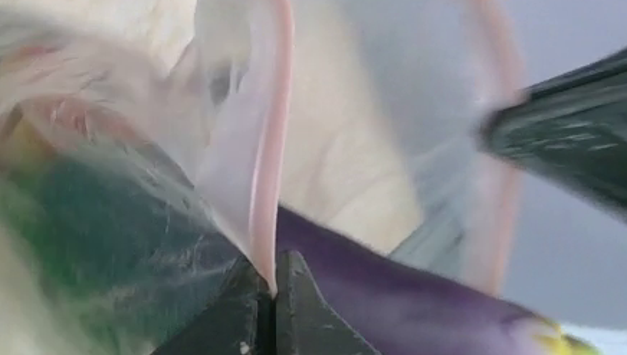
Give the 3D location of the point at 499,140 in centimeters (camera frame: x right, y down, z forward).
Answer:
(5.7, -1.2, 19.7)

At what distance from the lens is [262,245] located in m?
0.126

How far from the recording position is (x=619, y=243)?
2.390ft

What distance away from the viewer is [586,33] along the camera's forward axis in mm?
671

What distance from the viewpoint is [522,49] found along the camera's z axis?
71.0cm

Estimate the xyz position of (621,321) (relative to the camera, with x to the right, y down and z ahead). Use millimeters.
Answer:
(365, 171, 758)

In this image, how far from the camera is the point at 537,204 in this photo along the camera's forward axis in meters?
0.764

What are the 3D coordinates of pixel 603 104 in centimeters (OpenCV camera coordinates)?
(8.6, -2.2, 19.1)

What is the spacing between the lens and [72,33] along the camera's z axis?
44.3 centimetres

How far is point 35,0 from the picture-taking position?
16.82 inches

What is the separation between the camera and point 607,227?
0.730 meters

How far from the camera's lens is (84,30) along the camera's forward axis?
1.485ft
